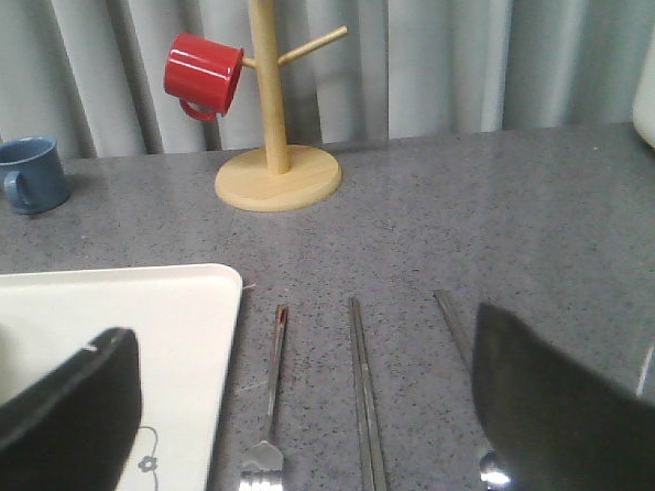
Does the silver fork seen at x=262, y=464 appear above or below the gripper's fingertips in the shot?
below

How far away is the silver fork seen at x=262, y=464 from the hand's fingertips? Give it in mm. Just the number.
242

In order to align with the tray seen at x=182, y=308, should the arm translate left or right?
left

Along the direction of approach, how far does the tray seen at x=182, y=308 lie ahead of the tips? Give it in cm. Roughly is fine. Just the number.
30

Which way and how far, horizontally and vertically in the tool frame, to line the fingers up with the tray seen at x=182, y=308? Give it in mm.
102 to the left, 160 down

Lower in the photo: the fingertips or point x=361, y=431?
point x=361, y=431

